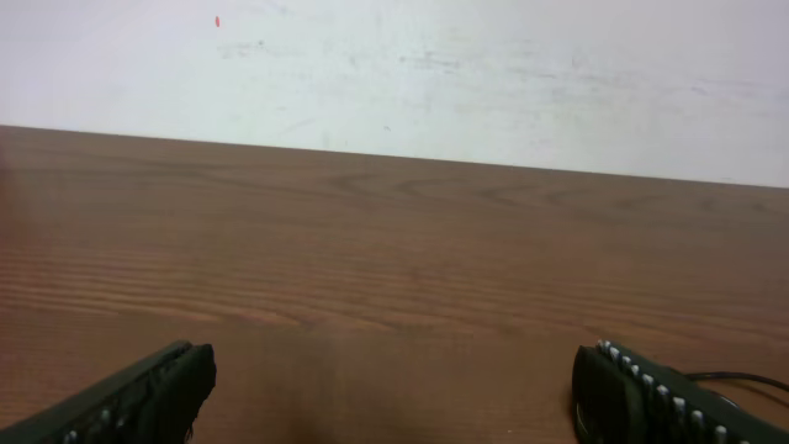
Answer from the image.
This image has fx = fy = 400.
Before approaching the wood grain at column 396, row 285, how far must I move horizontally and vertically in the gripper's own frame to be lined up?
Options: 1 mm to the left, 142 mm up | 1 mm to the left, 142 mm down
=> 1 mm to the left, 142 mm down
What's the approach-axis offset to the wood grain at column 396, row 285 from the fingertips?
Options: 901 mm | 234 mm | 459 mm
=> 234 mm
